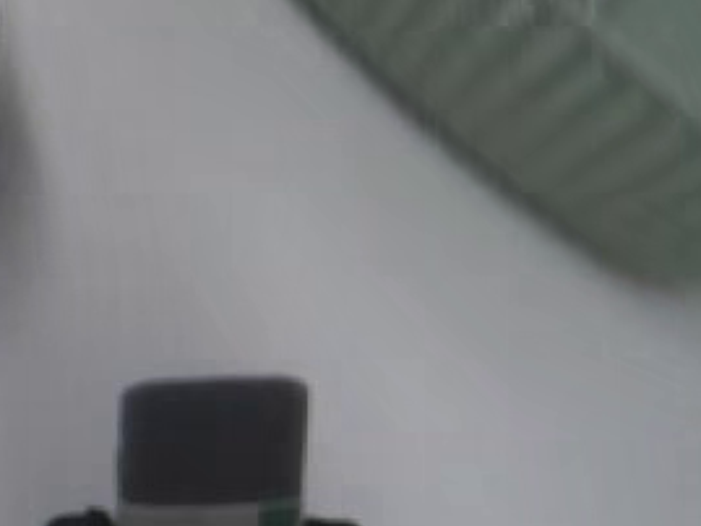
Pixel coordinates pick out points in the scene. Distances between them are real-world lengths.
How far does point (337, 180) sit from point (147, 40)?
0.067 m

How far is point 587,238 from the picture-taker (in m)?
0.371

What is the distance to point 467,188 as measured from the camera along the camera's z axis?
0.380m

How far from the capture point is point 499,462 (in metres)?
0.361

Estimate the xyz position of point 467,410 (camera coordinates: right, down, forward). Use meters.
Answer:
(0.032, 0.041, 0.362)

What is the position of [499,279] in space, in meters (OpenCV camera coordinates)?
(0.042, 0.005, 0.376)

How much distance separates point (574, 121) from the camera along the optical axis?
12.51 inches

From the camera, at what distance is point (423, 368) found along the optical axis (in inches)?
14.20

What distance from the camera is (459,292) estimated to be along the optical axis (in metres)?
0.371

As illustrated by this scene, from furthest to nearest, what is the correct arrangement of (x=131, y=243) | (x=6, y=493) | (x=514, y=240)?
(x=514, y=240)
(x=131, y=243)
(x=6, y=493)

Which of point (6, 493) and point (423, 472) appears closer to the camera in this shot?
point (6, 493)

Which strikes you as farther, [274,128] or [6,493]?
[274,128]

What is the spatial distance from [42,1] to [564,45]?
0.472 ft

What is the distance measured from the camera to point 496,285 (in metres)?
0.375

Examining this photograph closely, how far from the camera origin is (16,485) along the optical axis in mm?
314

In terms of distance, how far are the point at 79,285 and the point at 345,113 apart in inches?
3.71

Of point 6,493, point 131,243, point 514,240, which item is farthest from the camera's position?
point 514,240

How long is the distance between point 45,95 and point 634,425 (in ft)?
0.622

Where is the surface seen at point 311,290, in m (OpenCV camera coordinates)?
(-0.011, 0.008, 0.355)

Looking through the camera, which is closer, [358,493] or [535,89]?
[535,89]

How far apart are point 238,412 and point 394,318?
0.826ft

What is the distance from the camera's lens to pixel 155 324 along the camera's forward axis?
1.106 ft
